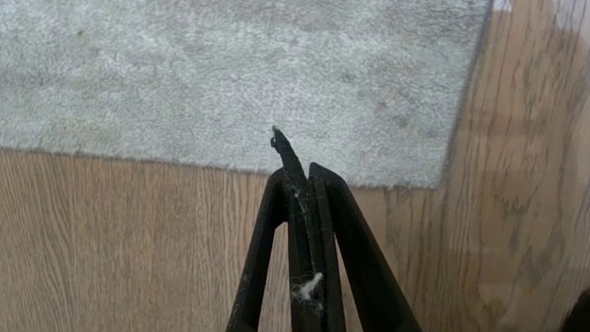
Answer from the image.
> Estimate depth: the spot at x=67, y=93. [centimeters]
approx. 45.5 centimeters
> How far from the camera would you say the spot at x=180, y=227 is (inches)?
approx. 20.3 inches
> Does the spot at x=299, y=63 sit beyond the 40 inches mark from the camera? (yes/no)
no
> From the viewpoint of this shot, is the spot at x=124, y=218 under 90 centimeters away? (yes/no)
yes
